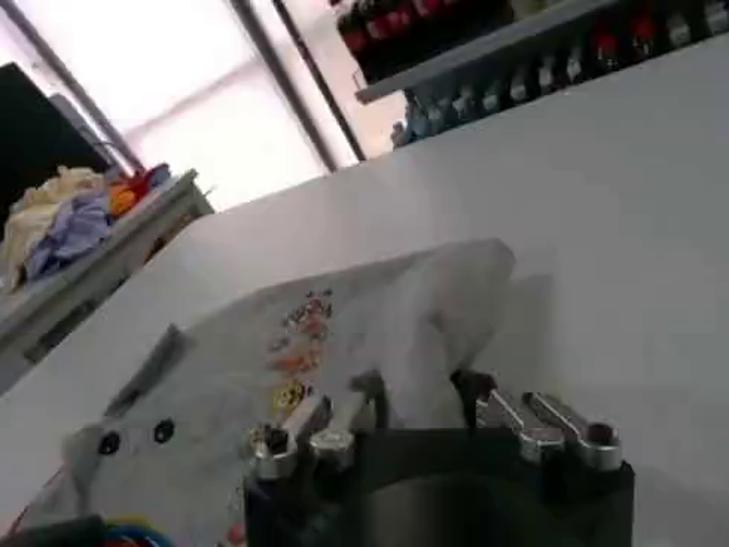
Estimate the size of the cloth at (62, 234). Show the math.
Real size ≈ 19.2 cm
Opposite edges: (30, 254), (108, 208)
Size in pixels = √((108 - 30)² + (254 - 208)²) = 91 px
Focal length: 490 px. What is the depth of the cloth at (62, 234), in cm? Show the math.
Depth = focal length · real size / size in pixels = 490 · 19.2 / 91 = 103.4 cm
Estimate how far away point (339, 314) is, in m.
0.284
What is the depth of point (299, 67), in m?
2.096
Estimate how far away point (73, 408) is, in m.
0.423
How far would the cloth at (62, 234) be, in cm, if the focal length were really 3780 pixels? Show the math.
Depth = focal length · real size / size in pixels = 3780 · 19.2 / 91 = 797.5 cm
